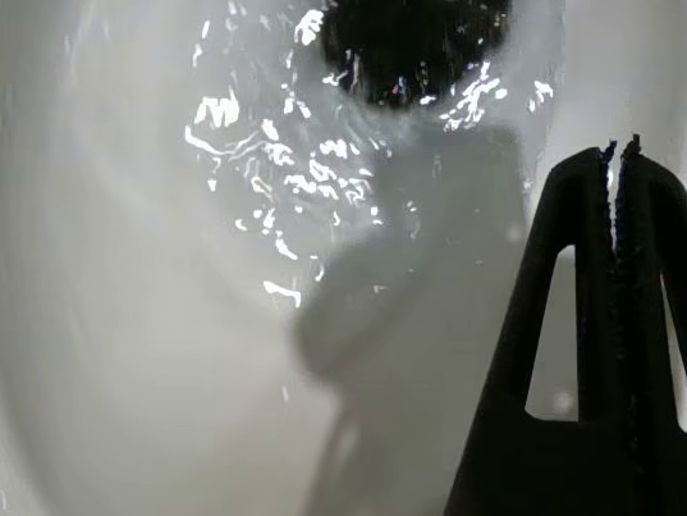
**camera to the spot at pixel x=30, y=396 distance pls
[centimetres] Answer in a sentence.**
Relative to the camera, the spot at pixel x=30, y=396 sits at a depth of 35.9 cm.

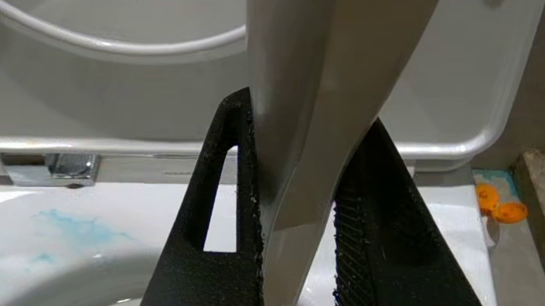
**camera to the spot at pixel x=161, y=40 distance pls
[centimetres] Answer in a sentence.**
Relative to the camera, the spot at pixel x=161, y=40 sits at a depth of 27.0 cm.

